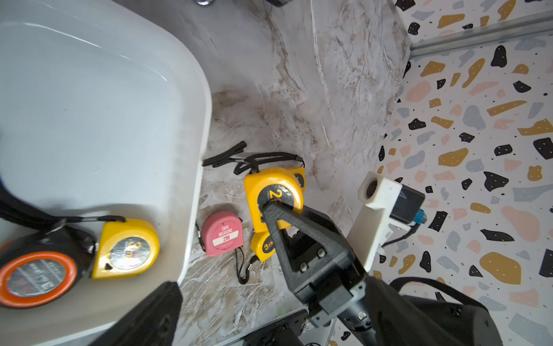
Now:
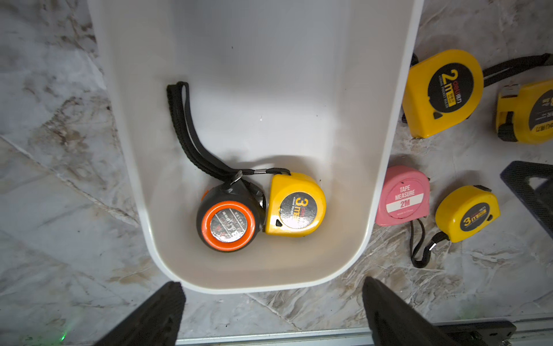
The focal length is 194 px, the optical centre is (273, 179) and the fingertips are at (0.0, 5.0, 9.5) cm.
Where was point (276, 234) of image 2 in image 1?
[105, 277]
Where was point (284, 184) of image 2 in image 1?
[116, 231]
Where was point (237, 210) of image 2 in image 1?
[52, 260]
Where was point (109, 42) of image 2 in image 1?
out of view
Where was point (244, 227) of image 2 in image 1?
[60, 277]
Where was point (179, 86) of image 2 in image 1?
out of view
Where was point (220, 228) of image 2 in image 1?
[23, 282]
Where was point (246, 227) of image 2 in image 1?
[63, 276]
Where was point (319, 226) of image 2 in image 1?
[152, 264]
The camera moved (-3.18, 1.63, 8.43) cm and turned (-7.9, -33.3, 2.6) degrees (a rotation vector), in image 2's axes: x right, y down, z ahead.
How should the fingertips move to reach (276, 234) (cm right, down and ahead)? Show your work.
In image 1: (105, 277)
Lens distortion: small
Without the rotation = (105, 277) rotated by (7.9, 33.3, -2.6) degrees = (253, 230)
Parallax in x = 253 - 276 = -23 px
Pixels from centre = 253 - 273 = -20 px
Depth = (focal length · move right - pixels from centre · move ahead) / parallax = (194 · (-3.18) - (-20) · 8.43) / (-23) = (-616.92 - (-168.6)) / (-23) = -448.32 / (-23) = 19.5 cm
Right of the camera ≈ 0.4 cm
Down from the camera ≈ 5.1 cm
From the fingertips = (right, down, depth) - fingertips = (0.4, 5.1, 19.5) - (0.0, 5.0, 9.5) = (0.4, 0.1, 10.0) cm
Is that point where the fingertips would close? no
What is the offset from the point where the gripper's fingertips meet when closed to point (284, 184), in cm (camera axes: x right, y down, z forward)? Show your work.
In image 1: (116, 231)
Lens distortion: small
Without the rotation = (116, 231) rotated by (7.9, 33.3, -2.6) degrees = (257, 198)
Parallax in x = 257 - 284 = -27 px
Pixels from centre = 257 - 273 = -16 px
Depth = (focal length · move right - pixels from centre · move ahead) / parallax = (194 · (-3.18) - (-16) · 8.43) / (-27) = (-616.92 - (-134.88)) / (-27) = -482.04 / (-27) = 17.9 cm
Right of the camera = (x - centre x) · depth / focal length = (284 - 273) · 17.9 / 194 = 1.0 cm
Down from the camera = (y - centre y) · depth / focal length = (184 - 179) · 17.9 / 194 = 0.5 cm
From the fingertips = (right, down, depth) - fingertips = (1.0, 0.5, 17.9) - (0.0, 5.0, 9.5) = (1.0, -4.5, 8.4) cm
Is that point where the fingertips would close? no
